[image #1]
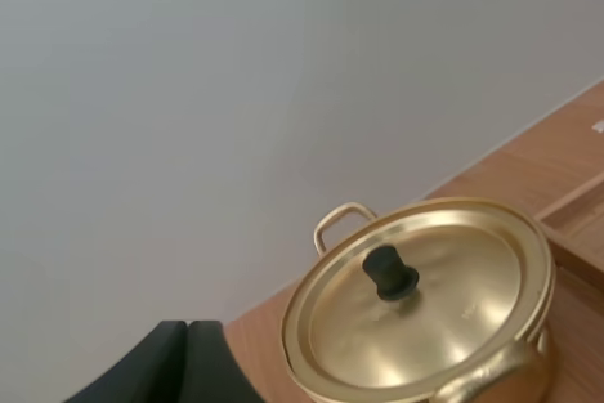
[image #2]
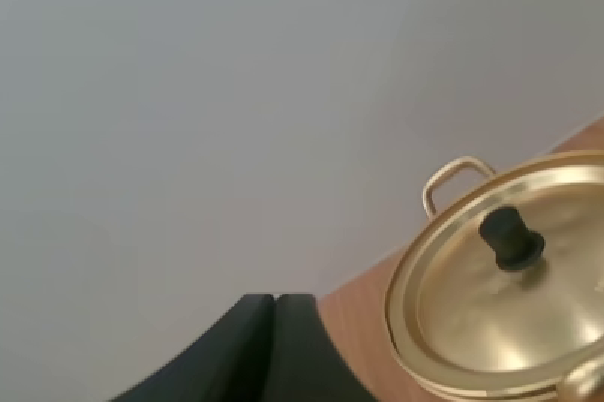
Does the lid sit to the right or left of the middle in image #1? right
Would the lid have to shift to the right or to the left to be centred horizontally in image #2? left
